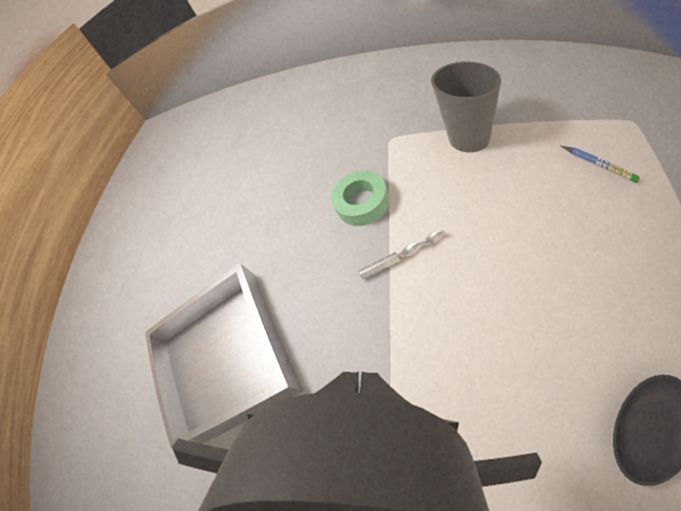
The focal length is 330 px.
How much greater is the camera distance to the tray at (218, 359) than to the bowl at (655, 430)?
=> approximately 17 cm
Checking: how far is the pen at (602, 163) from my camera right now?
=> approximately 26 cm
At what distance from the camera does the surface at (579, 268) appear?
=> approximately 24 cm
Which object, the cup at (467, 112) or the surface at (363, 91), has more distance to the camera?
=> the surface at (363, 91)
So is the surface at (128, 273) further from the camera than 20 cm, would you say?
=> yes
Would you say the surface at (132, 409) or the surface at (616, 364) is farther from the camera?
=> the surface at (132, 409)
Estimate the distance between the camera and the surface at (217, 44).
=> approximately 51 cm
